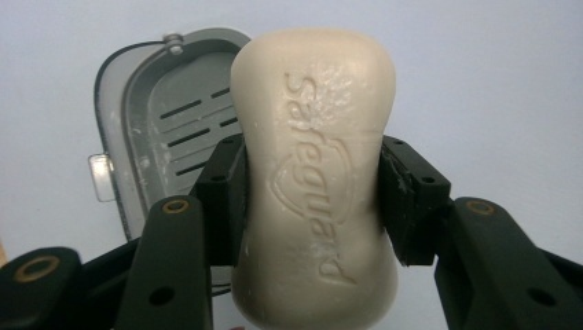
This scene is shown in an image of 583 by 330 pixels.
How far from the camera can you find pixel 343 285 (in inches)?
3.26

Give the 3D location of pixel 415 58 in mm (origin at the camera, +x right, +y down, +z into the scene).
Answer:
(85, -73, 203)

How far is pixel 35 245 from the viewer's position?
17.4 cm

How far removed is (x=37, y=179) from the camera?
177mm

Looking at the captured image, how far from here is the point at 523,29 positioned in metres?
0.208

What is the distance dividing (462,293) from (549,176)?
0.192 metres

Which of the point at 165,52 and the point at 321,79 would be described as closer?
the point at 321,79

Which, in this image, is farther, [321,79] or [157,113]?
[157,113]

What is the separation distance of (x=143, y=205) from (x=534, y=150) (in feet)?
0.807

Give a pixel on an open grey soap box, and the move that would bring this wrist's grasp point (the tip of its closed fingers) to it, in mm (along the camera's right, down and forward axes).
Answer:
[162, 131], offset (-75, -14, 55)

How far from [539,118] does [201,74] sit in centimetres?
22.3

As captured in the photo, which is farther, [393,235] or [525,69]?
[525,69]

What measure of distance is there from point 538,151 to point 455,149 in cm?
5.8

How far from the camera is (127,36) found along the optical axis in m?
0.188

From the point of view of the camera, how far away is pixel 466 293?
0.065 metres

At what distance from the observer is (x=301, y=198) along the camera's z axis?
0.084 metres

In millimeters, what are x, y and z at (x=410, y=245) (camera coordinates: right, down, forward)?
(31, 21, 79)

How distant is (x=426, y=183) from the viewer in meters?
0.074

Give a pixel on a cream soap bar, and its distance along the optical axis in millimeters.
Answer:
[315,186], 84 millimeters
